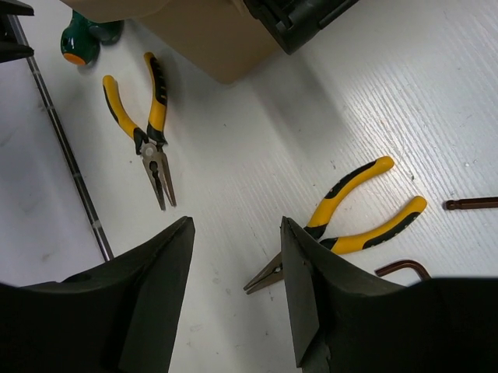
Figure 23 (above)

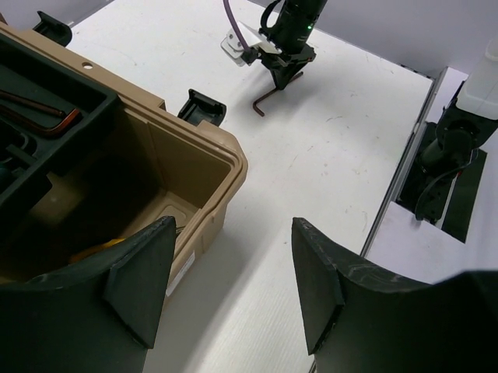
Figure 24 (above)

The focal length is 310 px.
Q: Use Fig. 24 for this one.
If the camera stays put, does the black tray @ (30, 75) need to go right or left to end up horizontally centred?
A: right
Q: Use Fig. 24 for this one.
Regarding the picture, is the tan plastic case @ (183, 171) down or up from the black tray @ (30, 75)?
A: down
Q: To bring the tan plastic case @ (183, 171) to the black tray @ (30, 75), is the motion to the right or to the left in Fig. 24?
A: left
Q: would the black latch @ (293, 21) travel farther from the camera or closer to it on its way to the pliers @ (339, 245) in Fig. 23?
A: farther
